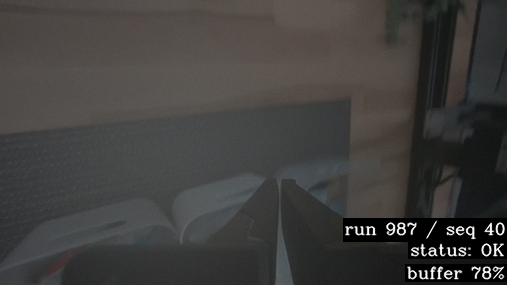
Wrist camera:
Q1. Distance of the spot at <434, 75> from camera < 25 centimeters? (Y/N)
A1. N

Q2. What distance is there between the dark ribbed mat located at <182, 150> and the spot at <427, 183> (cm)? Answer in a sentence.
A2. My estimate is 51.3 centimeters.

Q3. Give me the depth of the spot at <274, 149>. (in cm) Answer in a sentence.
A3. The spot at <274, 149> sits about 36.5 centimeters away.

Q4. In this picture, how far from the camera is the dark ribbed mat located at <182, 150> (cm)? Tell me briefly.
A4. 30.2 centimeters or so.

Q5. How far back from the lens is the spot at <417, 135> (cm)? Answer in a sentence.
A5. That's 51.5 centimeters.

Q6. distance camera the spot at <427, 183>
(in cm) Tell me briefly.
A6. Looks like 53.8 centimeters.

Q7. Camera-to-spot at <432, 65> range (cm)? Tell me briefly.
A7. Estimated at 48.5 centimeters.

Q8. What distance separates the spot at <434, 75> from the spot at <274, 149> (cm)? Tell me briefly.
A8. Straight line: 37.2 centimeters.

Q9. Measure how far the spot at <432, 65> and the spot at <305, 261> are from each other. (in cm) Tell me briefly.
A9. Approximately 55.9 centimeters.

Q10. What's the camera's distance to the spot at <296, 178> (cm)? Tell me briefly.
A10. 35.9 centimeters.

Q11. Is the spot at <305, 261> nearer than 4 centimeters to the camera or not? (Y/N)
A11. N

